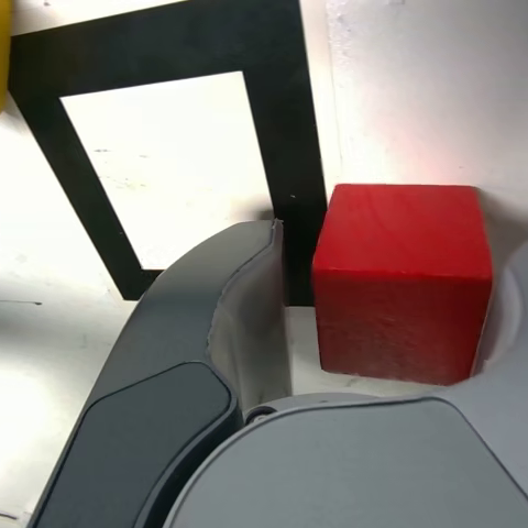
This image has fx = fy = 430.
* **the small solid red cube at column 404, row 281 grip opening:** 0.04 meters
